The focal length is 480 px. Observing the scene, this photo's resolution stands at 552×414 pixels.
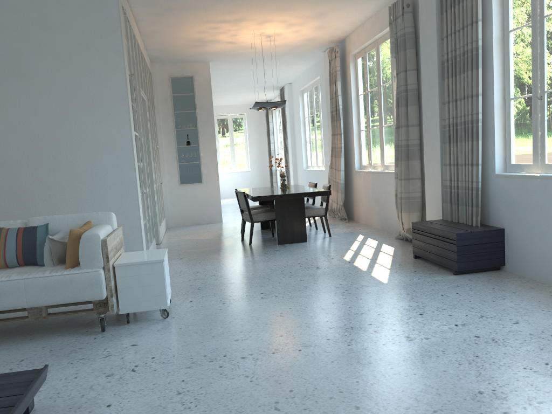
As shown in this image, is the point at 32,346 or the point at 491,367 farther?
the point at 32,346

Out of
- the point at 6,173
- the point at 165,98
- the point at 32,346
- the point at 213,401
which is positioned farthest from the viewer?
the point at 165,98

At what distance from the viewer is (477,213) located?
476cm

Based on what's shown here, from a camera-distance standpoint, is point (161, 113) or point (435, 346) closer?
point (435, 346)

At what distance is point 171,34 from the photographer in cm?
739

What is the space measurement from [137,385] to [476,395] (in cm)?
178

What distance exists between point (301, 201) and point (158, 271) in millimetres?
3385

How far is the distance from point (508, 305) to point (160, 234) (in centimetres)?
560

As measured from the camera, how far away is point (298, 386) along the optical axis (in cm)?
252

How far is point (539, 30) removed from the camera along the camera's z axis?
3986 millimetres

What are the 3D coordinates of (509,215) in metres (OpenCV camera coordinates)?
(2.16, 0.03, 4.43)

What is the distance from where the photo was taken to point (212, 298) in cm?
429

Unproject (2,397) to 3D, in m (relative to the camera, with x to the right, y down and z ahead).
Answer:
(-1.26, 0.85, 2.20)

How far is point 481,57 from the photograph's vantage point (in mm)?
4505

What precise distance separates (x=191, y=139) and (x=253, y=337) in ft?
22.7

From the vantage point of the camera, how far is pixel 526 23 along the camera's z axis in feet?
13.6

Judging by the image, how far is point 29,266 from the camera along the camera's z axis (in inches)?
151

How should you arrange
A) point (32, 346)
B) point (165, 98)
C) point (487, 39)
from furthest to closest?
point (165, 98)
point (487, 39)
point (32, 346)

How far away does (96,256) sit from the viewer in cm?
350

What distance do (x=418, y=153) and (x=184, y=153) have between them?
17.0 ft

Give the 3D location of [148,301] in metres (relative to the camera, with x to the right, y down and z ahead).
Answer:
(-0.99, 0.69, 3.73)

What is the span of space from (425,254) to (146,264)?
2.93 metres

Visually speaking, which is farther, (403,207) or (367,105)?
(367,105)
